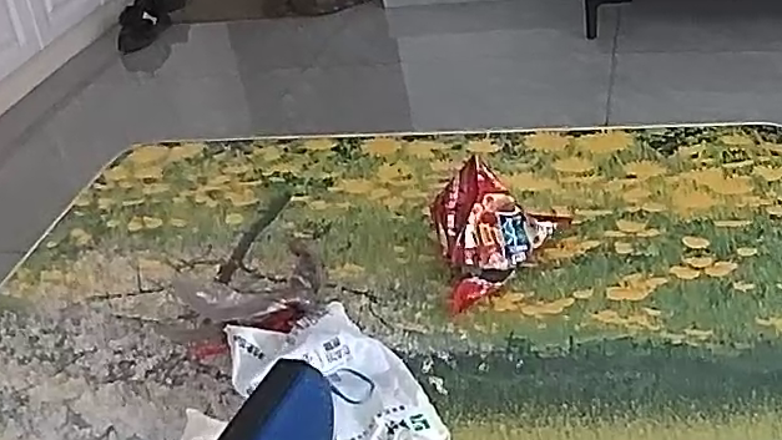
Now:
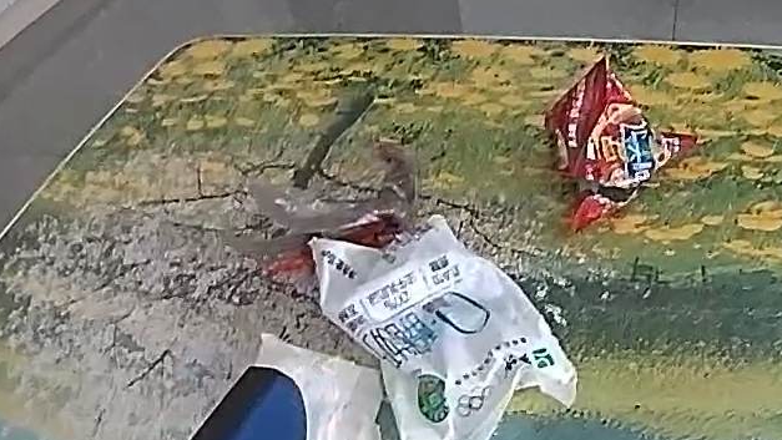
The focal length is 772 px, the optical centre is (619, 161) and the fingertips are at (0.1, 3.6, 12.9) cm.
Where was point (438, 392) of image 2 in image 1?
out of view
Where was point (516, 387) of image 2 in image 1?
out of view
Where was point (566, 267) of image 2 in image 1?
[449, 343]
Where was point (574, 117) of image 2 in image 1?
[451, 209]
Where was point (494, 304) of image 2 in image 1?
[379, 378]
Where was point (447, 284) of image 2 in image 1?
[339, 362]
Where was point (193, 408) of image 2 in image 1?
out of view
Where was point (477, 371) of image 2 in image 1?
[362, 435]
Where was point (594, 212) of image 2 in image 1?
[473, 293]
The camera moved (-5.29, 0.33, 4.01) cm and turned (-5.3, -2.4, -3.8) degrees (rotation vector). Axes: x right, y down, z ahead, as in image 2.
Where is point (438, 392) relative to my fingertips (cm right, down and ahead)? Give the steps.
In image 1: out of view, so can't triangulate
Depth ~ 27.9 cm
Right of the camera ~ -6.9 cm
Down from the camera ~ 8.8 cm
Offset = (right, down, depth) - fingertips = (-6.9, 8.8, 27.9) - (0.1, 3.6, 12.9) = (-7.0, 5.2, 15.0) cm
Between the fingers? no
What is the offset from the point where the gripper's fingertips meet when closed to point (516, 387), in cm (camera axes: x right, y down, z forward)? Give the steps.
In image 1: out of view, so can't triangulate
Depth ~ 28.8 cm
Right of the camera ~ -4.0 cm
Down from the camera ~ 8.7 cm
Offset = (right, down, depth) - fingertips = (-4.0, 8.7, 28.8) - (0.1, 3.6, 12.9) = (-4.1, 5.1, 15.9) cm
Between the fingers? no
